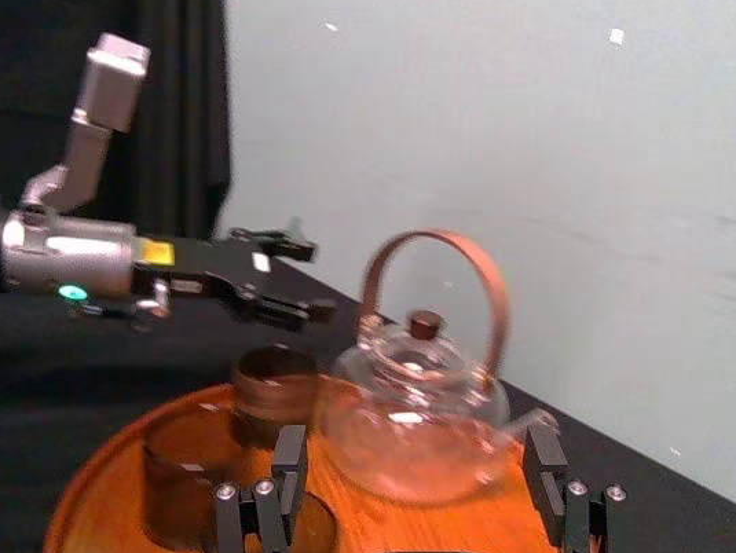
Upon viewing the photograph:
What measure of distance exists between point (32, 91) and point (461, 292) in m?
0.754

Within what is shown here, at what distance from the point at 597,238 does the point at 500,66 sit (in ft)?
0.729

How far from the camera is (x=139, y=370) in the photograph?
535mm

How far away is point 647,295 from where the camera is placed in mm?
486

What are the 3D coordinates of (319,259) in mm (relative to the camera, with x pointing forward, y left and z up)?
(893, 78, 28)

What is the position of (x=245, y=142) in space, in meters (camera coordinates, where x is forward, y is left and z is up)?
(1.051, 0.233, 0.257)

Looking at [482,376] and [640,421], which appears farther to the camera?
[640,421]

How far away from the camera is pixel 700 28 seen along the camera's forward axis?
0.433 m

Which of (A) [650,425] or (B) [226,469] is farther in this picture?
(A) [650,425]

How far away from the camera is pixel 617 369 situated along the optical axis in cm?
51.5

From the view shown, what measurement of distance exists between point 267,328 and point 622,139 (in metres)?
0.445

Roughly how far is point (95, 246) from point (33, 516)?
177mm

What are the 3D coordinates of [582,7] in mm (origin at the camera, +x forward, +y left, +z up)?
(510, -207, 260)

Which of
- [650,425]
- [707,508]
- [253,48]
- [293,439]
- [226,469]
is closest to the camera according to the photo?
[293,439]

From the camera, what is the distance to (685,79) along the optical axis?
44.4 centimetres

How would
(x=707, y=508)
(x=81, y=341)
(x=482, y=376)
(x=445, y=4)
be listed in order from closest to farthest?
(x=482, y=376) → (x=707, y=508) → (x=81, y=341) → (x=445, y=4)

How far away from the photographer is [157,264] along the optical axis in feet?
1.343

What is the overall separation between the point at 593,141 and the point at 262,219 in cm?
66.1

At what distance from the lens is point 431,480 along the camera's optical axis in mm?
372

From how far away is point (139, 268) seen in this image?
1.318 feet

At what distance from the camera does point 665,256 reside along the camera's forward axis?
1.547ft

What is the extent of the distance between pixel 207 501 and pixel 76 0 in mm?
910

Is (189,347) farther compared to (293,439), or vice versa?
(189,347)
